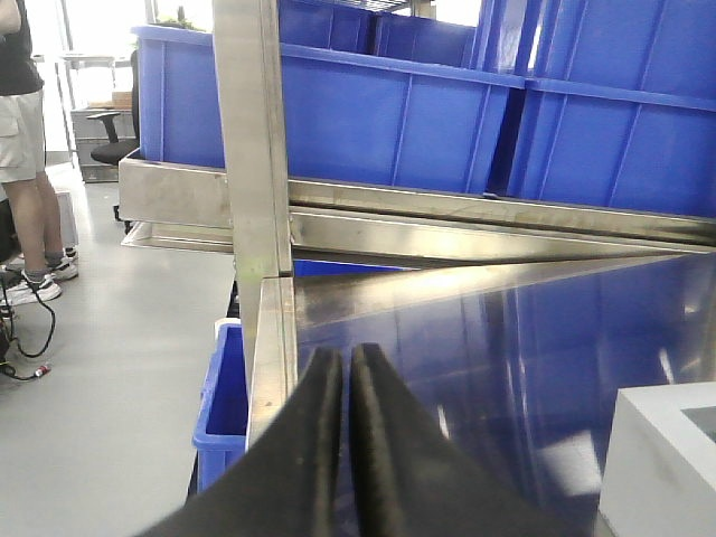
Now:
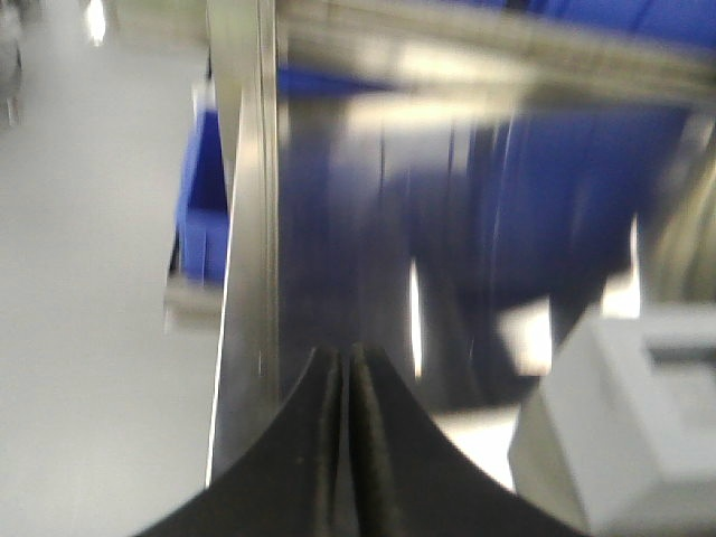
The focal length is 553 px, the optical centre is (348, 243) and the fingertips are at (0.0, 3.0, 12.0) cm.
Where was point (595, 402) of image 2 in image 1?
[654, 485]
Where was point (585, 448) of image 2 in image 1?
out of view
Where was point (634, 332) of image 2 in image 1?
[671, 403]
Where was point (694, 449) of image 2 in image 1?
out of view
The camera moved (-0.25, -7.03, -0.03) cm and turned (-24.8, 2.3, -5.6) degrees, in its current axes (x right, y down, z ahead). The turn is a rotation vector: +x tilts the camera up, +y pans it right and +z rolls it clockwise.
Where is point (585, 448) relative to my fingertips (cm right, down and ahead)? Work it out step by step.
Match in image 1: out of view, so can't triangulate
Estimated depth ≈ 29.1 cm
Right of the camera ≈ 12.3 cm
Down from the camera ≈ 10.7 cm
Offset = (right, down, depth) − fingertips = (12.3, 10.7, 29.1) − (0.0, 3.0, 12.0) = (12.3, 7.7, 17.1) cm
Would closing now pinch that exact spot? no
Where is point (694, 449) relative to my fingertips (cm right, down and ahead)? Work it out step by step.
Match in image 1: out of view, so can't triangulate
Estimated depth ≈ 24.1 cm
Right of the camera ≈ 14.9 cm
Down from the camera ≈ 8.9 cm
Offset = (right, down, depth) − fingertips = (14.9, 8.9, 24.1) − (0.0, 3.0, 12.0) = (14.9, 5.9, 12.1) cm
Would closing now pinch that exact spot? no
